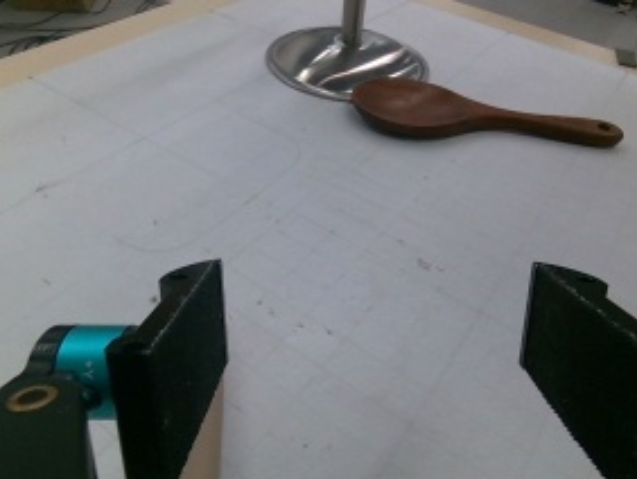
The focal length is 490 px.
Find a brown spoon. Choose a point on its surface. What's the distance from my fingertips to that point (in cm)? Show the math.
Where the fingertips would meet: at (369, 303), depth ≈ 11.4 cm
Brown spoon: at (409, 107), depth ≈ 37.8 cm
Ahead = object depth - fingertip depth = 37.8 - 11.4 = 26.4 cm
Right of the fingertips ≈ 5.4 cm
Down from the fingertips ≈ -13.4 cm
Straight-line distance = √(ahead² + right² + down²) = √(26.4² + 5.4² + (-13.4)²) = 30.1 cm
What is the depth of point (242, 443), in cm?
20.1
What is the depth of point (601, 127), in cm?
38.8
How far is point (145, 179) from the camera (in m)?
0.311
